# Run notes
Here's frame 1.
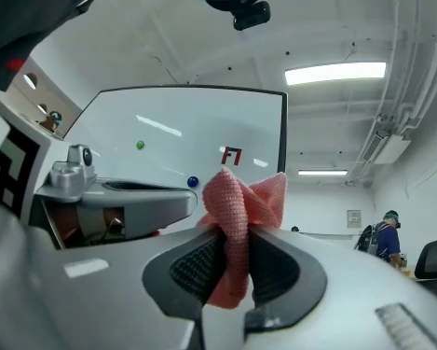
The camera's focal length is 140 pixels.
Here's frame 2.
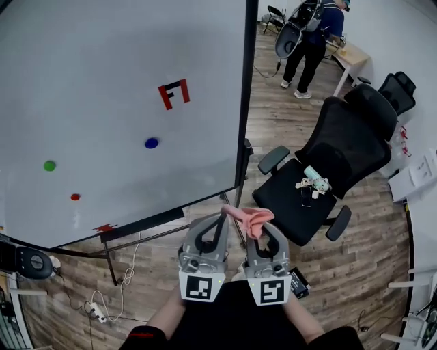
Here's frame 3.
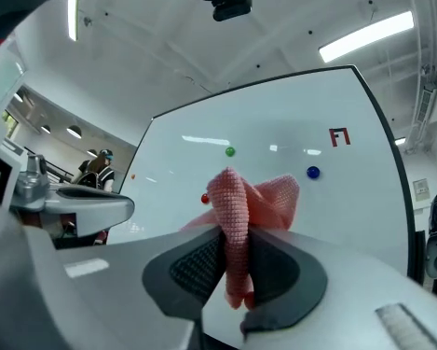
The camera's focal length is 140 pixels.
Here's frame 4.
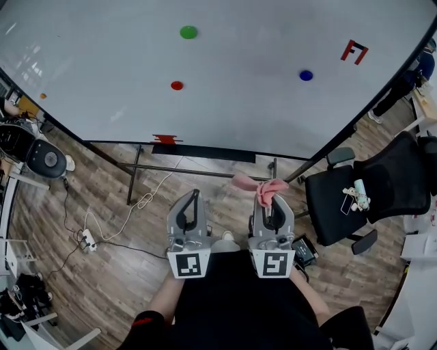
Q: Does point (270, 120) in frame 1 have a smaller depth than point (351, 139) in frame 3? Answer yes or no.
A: no
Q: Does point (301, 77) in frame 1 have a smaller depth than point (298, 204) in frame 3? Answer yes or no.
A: no
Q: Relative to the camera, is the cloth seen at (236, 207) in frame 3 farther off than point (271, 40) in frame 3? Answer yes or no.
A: no
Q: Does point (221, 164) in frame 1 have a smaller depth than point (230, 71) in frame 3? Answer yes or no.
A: yes
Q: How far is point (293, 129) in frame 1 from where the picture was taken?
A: about 105.6 inches
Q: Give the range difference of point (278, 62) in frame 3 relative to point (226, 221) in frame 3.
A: about 68.2 inches
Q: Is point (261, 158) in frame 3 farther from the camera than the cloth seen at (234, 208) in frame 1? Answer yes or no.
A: yes
